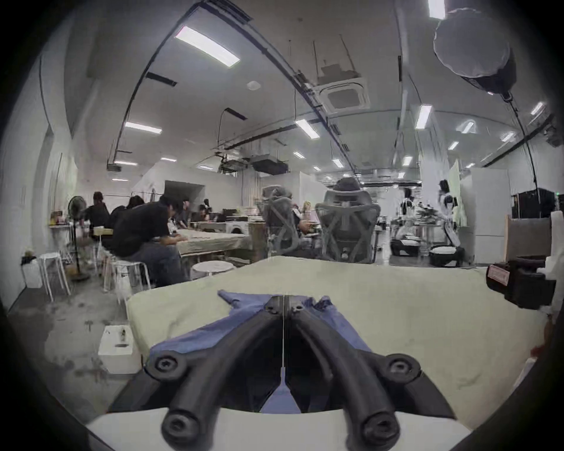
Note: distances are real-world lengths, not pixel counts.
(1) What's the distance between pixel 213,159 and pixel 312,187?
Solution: 15.8 feet
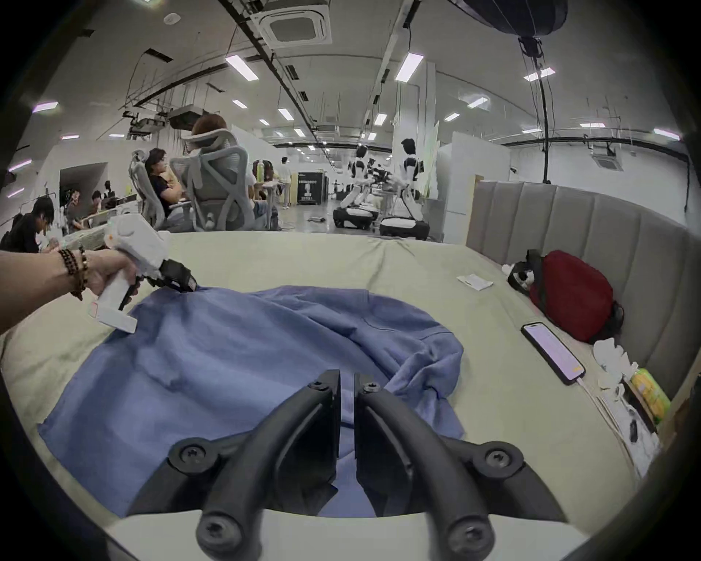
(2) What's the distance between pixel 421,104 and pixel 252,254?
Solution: 20.8 feet
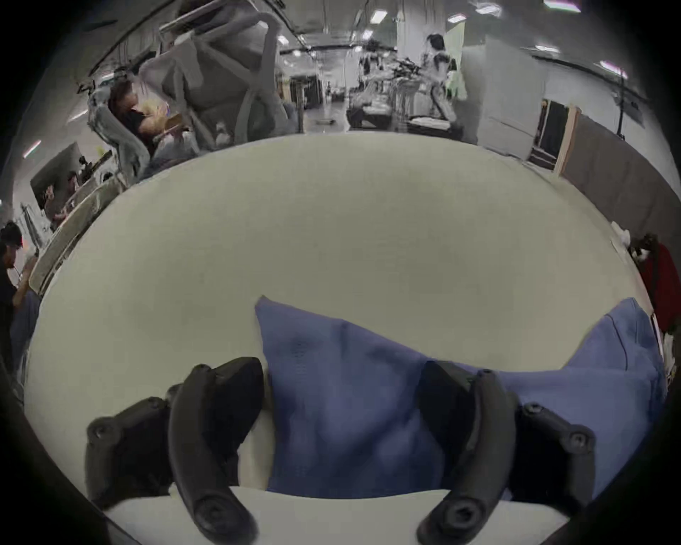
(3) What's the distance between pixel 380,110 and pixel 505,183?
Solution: 10.2 feet
